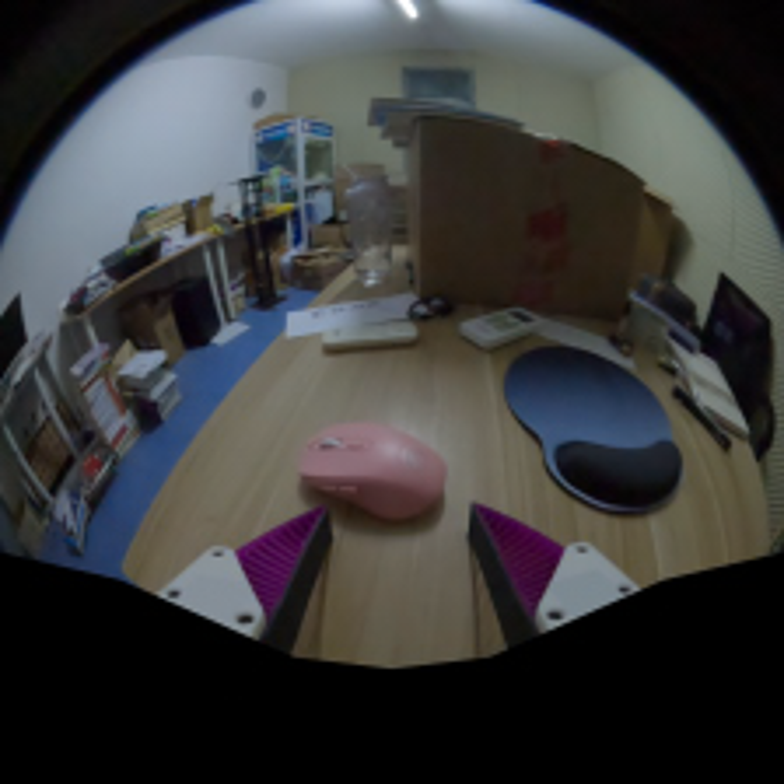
The true width of the pink mouse is 6 cm.
The z-distance from the camera to the pink mouse is 19 cm.
The distance between the lens and the cardboard box located at (498, 215) is 38 cm.
